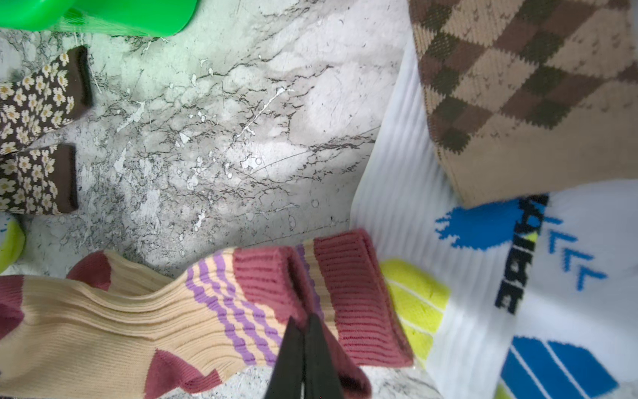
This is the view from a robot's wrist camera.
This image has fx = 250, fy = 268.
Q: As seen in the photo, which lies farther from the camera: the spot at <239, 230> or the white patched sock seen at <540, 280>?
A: The spot at <239, 230>
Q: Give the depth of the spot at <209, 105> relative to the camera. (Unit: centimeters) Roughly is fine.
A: 21 cm
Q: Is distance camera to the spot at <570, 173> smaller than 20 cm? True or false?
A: True
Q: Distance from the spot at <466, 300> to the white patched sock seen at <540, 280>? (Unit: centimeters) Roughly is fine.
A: 3 cm
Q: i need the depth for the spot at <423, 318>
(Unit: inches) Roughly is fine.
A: 6 in
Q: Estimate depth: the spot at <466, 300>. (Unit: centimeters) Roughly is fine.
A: 13 cm
